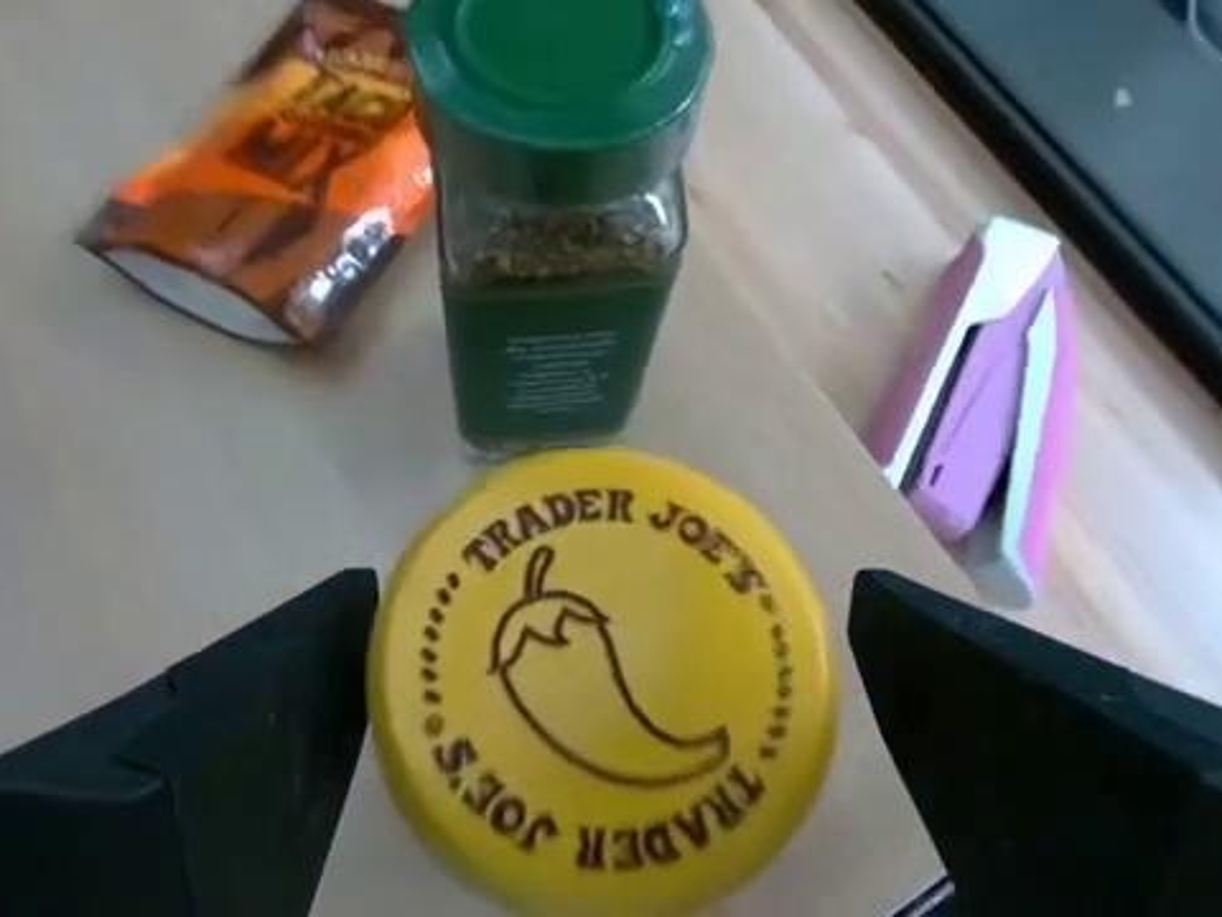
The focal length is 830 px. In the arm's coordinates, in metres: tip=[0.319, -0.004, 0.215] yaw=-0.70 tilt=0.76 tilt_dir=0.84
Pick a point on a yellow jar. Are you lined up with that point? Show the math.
Yellow jar: at (599, 671)
Going straight down, the gripper lands at: (620, 603)
Offset right in the picture ≈ -0.005 m
Offset up in the picture ≈ -0.012 m
Picture right, in the arm's axes = (cos(yaw), sin(yaw)) = (cos(-0.70), sin(-0.70)) = (0.765, -0.644)
Picture up, in the arm's axes = (-sin(yaw), cos(yaw)) = (0.644, 0.765)
Move = offset right · picture right + offset up · picture up = -0.005 · (0.765, -0.644) + (-0.012) · (0.644, 0.765) = (-0.012, -0.006) m
Goal = tip + move = (0.319, -0.004) + (-0.012, -0.006) = (0.307, -0.010) m
Distance to move = √((-0.012)² + (-0.006)²) = 0.013 m
Lined up (within 0.02 m)? 0.013 < 0.02, so yes
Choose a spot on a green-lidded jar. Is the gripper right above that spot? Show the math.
Green-lidded jar: at (561, 205)
Going straight down, the gripper lands at: (620, 603)
Offset right in the picture ≈ -0.007 m
Offset up in the picture ≈ 0.057 m
Picture right, in the arm's axes = (cos(yaw), sin(yaw)) = (cos(-0.70), sin(-0.70)) = (0.765, -0.644)
Picture up, in the arm's axes = (-sin(yaw), cos(yaw)) = (0.644, 0.765)
Move = offset right · picture right + offset up · picture up = -0.007 · (0.765, -0.644) + 0.057 · (0.644, 0.765) = (0.031, 0.048) m
Goal = tip + move = (0.319, -0.004) + (0.031, 0.048) = (0.350, 0.044) m
Distance to move = √(0.031² + 0.048²) = 0.057 m
Lined up (within 0.02 m)? 0.057 ≥ 0.02, so no
